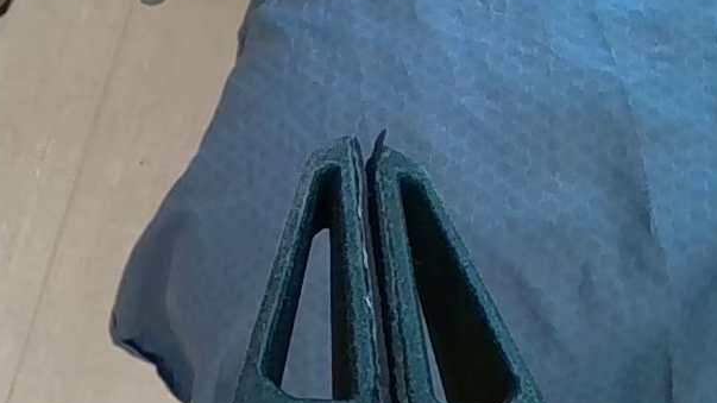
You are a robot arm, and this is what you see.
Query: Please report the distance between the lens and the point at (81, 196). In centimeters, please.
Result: approximately 98 cm
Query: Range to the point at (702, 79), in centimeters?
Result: approximately 32 cm
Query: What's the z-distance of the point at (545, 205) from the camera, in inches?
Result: approximately 12 in
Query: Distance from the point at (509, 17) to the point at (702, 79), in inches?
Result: approximately 3 in
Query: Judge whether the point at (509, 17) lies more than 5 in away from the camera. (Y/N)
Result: Y
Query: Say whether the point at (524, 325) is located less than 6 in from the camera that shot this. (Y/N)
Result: N
